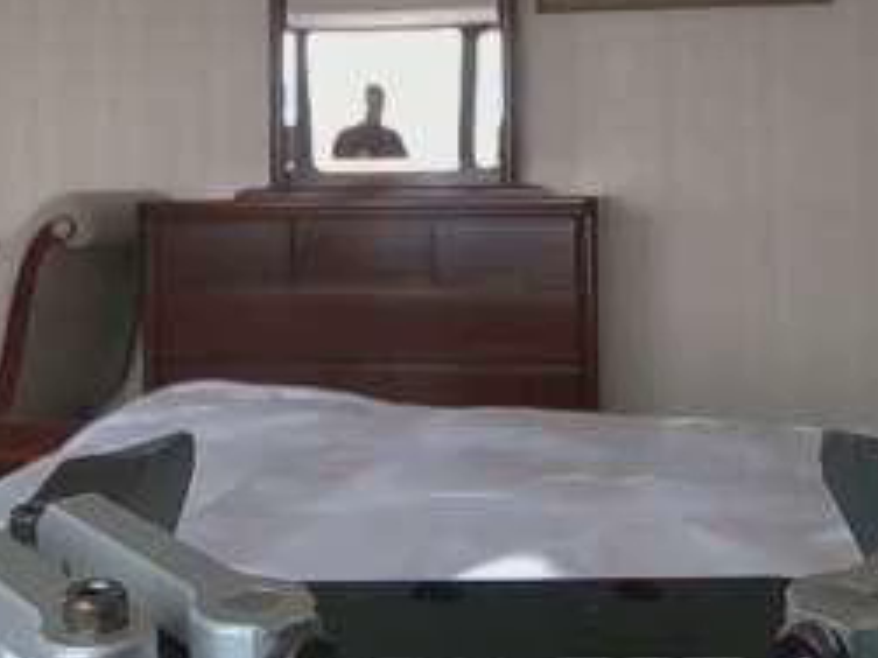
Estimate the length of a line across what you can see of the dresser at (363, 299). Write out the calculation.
True size ≈ 113.2 cm
Edges: (145, 299), (592, 299)
Size in pixels = 592 − 145 = 447 px
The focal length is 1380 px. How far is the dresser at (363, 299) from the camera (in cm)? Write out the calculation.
Depth = focal length × true size ÷ size in pixels = 1380 × 113.2 ÷ 447 = 349.5 cm
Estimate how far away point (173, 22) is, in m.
4.016
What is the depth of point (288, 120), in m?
3.894
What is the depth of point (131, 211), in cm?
350.3
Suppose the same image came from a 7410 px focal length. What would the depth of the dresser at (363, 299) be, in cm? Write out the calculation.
Depth = focal length × true size ÷ size in pixels = 7410 × 113.2 ÷ 447 = 1876.5 cm
